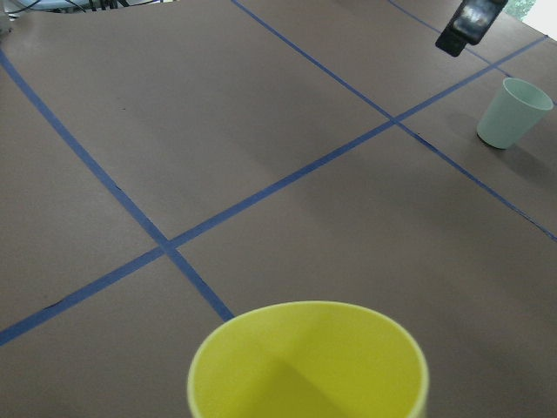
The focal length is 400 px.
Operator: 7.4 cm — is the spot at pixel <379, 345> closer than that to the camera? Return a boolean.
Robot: false
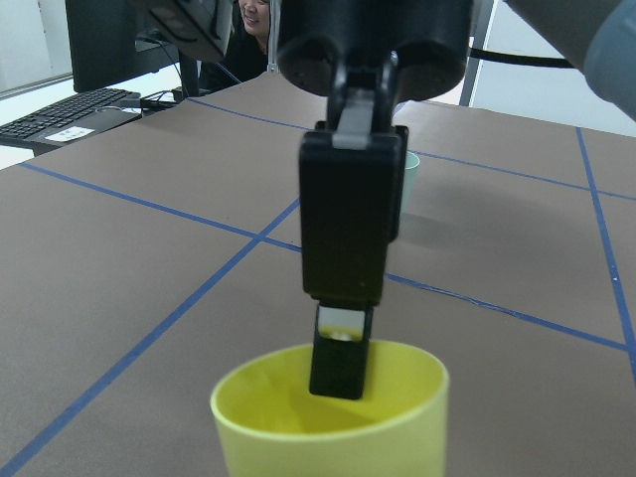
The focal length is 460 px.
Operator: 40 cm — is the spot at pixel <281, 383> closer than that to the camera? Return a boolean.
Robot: true
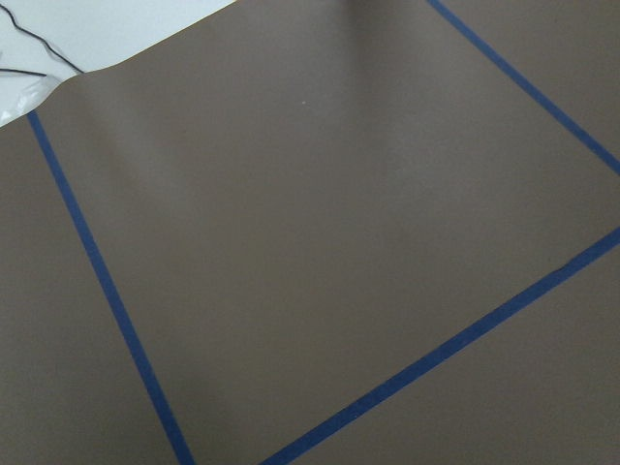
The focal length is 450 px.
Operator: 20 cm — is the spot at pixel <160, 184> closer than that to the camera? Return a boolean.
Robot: false
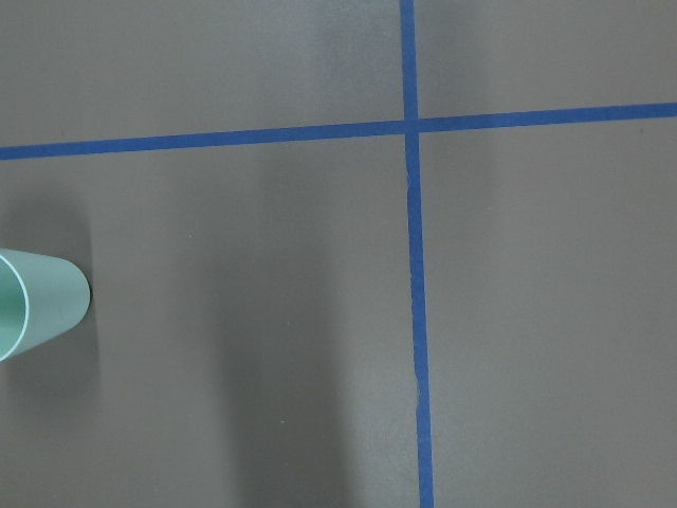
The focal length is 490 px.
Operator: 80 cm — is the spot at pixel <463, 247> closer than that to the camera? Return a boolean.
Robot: true
